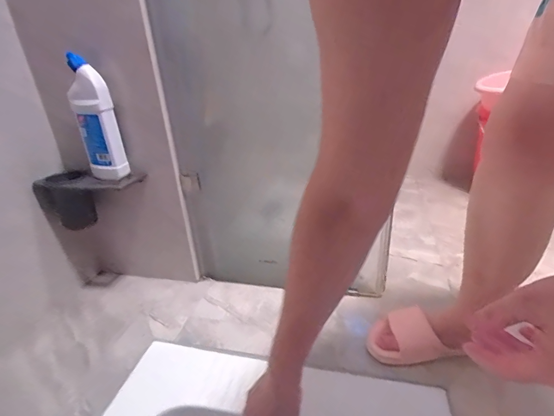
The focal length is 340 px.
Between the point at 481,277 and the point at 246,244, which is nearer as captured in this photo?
the point at 481,277

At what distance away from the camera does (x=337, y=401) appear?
0.595 m

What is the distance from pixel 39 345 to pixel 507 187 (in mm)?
890

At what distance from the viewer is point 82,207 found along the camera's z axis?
0.802 metres

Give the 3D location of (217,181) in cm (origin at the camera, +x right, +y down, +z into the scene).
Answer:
(-17.0, -7.4, 95.3)

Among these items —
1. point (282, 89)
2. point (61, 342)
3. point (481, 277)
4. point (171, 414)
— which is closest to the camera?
point (481, 277)

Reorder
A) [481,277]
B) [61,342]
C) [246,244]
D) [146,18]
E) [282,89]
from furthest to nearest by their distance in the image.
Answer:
[282,89], [246,244], [61,342], [146,18], [481,277]

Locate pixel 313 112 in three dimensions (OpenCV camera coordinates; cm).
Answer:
(16.2, -42.3, 148.2)

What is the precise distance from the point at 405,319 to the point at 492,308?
1.344 feet

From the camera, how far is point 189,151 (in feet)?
2.694

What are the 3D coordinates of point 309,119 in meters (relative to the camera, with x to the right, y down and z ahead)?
(0.142, -0.384, 1.468)

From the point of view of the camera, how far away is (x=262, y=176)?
1214 mm

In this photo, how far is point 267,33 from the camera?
1213 mm

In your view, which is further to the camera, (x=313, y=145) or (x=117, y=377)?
(x=313, y=145)

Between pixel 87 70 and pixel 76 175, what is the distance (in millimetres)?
246

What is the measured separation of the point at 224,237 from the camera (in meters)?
0.964

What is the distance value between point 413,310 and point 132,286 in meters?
0.700

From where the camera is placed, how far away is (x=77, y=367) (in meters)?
0.673

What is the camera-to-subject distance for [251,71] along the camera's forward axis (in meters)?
1.171

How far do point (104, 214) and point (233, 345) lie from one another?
47.5 cm

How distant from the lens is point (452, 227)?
1212mm

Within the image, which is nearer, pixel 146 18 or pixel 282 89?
pixel 146 18

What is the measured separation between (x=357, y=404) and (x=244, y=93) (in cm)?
95.2
